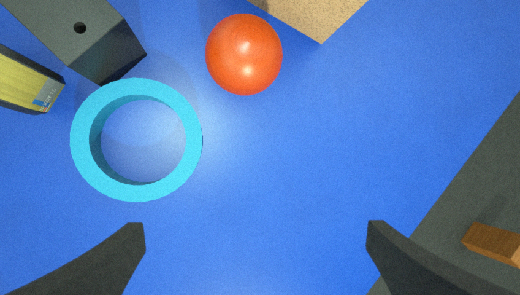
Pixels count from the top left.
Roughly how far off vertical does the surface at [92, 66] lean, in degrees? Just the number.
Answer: 0
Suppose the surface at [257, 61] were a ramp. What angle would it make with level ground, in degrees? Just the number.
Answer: 25
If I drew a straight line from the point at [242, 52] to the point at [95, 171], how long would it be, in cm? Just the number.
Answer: 15.2
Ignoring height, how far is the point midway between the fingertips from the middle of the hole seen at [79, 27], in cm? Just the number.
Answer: 15.8
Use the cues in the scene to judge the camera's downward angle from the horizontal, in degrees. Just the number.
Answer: 79
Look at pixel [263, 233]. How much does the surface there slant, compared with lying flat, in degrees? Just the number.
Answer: 0
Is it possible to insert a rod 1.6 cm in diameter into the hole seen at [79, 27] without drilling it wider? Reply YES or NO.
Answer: NO
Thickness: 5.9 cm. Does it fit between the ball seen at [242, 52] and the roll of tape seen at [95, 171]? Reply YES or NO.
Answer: NO
